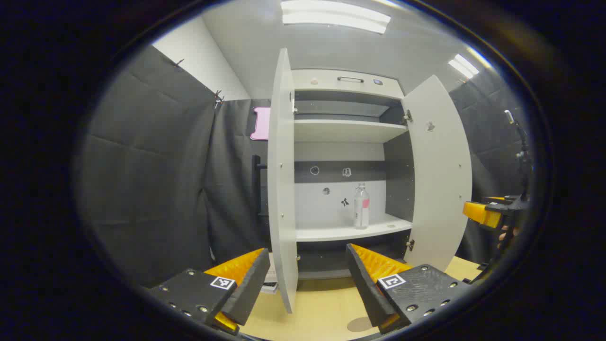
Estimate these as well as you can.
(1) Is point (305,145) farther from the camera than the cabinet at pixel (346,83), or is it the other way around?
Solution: point (305,145)
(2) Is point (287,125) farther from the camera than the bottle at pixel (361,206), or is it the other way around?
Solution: bottle at pixel (361,206)
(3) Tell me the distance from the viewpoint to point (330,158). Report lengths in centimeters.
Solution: 78.7
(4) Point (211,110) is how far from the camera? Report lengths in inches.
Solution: 39.9
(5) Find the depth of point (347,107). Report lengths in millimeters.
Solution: 687
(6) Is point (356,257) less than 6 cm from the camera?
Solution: no
